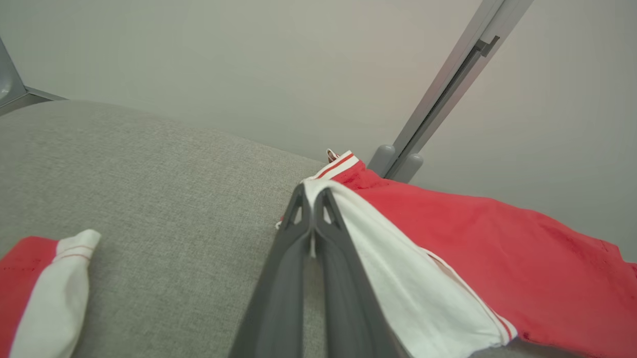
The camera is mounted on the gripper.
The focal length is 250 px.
**In this photo, does the spot at pixel (529, 190) lie less than 1.3 m from the point the shot was taken from? Write 1 for yes and 0 for no.**
1

**The spot at pixel (207, 314) and the spot at pixel (90, 166): how much farther off is the second one, in metres?**
0.057 m

**how far away is the spot at pixel (160, 198) from the camera in this shot
Measure in metres.**
0.199 m

**How far is the spot at pixel (160, 198) away from the spot at pixel (207, 314), in metres?**
0.103 m

**Work out how far the spot at pixel (111, 171) is from the camera's viewpoint. Measure in metres.**
0.208 m

